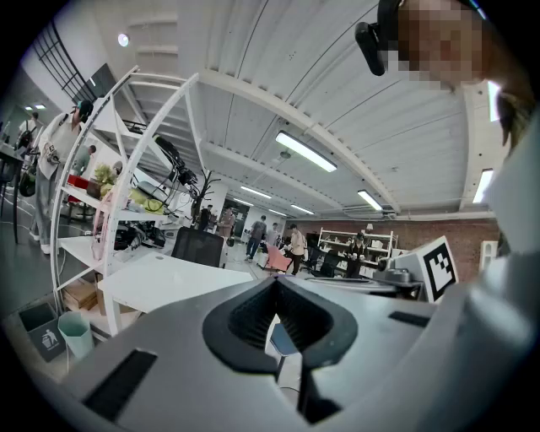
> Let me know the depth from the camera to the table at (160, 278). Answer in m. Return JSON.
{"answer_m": 0.50}
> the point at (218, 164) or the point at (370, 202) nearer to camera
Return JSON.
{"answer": "point at (370, 202)"}
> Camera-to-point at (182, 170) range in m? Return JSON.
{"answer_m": 1.03}
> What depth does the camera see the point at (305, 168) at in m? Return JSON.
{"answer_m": 3.00}
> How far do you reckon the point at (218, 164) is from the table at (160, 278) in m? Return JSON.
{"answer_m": 4.17}
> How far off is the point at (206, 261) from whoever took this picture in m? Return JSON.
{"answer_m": 1.16}
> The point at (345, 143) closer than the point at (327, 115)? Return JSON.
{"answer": false}
